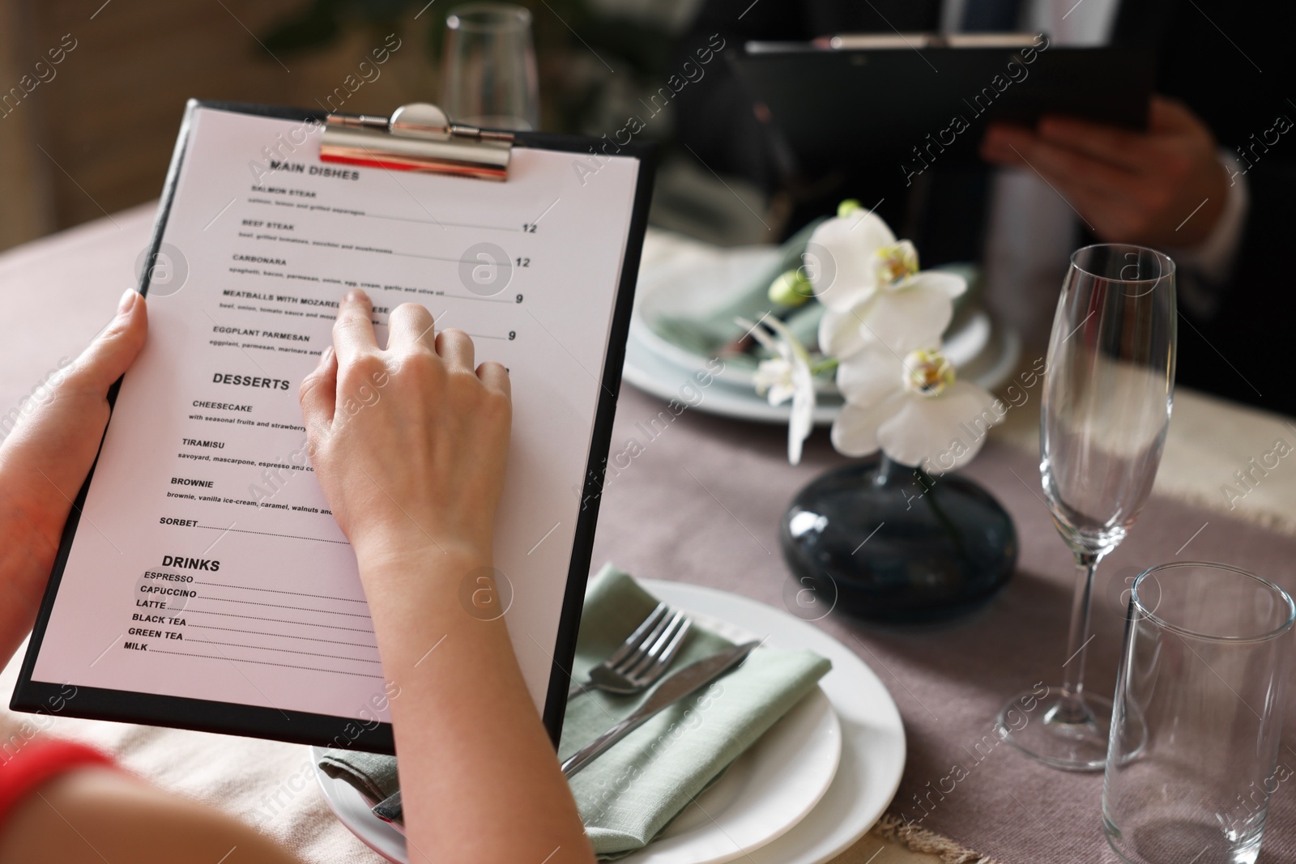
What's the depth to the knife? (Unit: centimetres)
64.1 centimeters.
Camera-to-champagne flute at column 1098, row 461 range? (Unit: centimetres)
63.4 centimeters.
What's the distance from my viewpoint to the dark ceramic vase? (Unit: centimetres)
71.2 centimeters.
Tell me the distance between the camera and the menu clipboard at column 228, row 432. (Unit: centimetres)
62.2 centimeters.
